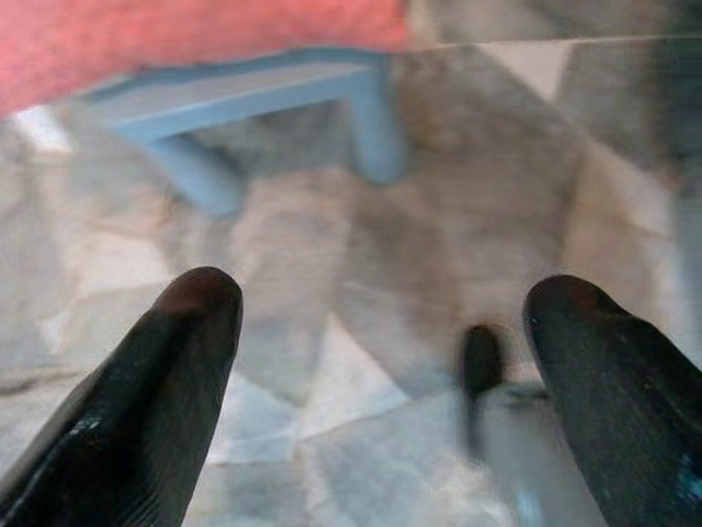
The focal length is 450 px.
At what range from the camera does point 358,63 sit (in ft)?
1.330

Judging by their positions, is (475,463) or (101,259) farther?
(101,259)

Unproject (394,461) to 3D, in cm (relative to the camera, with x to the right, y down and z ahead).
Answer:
(5.8, 28.7, 65.3)

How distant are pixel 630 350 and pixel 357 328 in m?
0.617

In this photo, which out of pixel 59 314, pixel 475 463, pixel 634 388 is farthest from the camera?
pixel 59 314

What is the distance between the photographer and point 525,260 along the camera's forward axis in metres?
0.663

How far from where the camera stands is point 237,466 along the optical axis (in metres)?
0.683

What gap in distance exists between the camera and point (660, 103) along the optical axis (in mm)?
714

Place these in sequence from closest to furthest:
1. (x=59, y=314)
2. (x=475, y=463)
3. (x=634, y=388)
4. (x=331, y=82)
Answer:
(x=634, y=388) < (x=331, y=82) < (x=475, y=463) < (x=59, y=314)

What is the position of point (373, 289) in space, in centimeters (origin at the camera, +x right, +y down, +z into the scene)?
(2.8, 3.7, 68.2)

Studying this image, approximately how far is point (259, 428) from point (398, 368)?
0.232 meters

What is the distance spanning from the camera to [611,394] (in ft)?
0.230

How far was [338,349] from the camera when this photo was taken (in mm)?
679

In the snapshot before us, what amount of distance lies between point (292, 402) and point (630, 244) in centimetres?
55.2

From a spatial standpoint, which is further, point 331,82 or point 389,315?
point 389,315

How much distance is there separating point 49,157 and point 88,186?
10.0 centimetres

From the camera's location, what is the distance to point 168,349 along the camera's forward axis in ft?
0.224

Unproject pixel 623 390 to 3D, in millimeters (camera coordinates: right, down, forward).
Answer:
(41, 19, 68)

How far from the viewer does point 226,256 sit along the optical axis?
2.351ft

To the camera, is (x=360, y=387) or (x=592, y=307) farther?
(x=360, y=387)

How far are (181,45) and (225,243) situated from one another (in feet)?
1.280

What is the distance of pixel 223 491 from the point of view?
2.238 feet

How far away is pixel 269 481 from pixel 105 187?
1.857ft
